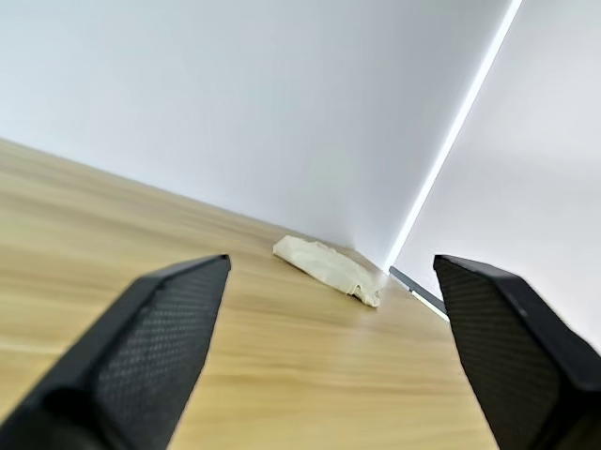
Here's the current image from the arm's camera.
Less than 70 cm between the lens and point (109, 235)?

Yes

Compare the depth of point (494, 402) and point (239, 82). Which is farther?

That's point (239, 82).

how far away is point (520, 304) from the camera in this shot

I'd say 6.1 cm.

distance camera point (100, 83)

It's about 54.9 cm away.

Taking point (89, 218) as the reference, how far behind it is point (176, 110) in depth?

Estimated 20.9 cm.

